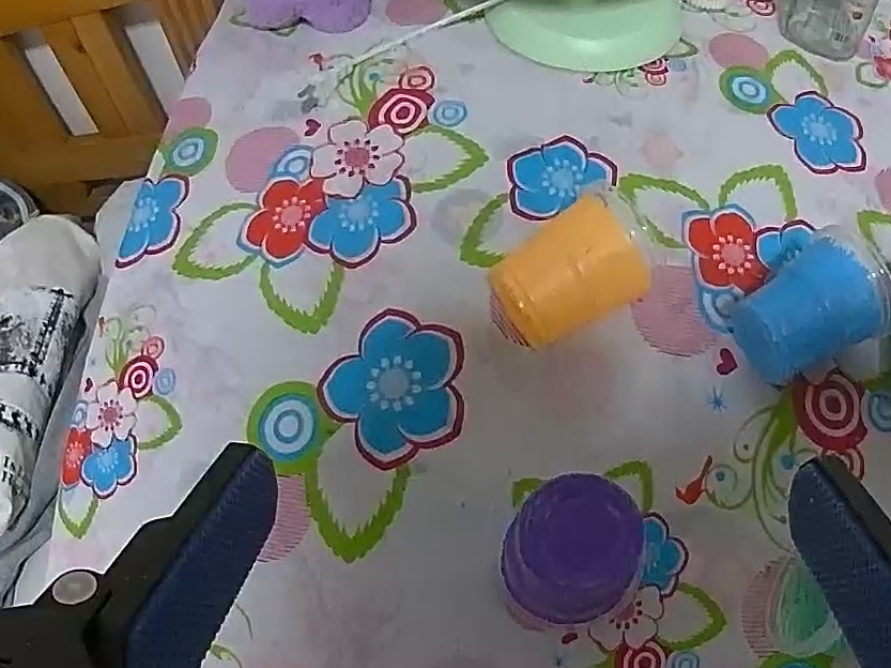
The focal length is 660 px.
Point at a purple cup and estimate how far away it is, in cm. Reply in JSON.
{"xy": [571, 550], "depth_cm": 24.8}
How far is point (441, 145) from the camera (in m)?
0.47
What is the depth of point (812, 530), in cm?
10.1
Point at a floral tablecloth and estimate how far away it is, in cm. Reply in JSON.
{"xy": [416, 120], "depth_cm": 48.7}
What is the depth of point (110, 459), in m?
0.34
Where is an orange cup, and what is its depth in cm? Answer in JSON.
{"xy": [568, 272], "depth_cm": 34.9}
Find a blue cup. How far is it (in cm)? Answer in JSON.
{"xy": [812, 307], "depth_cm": 33.9}
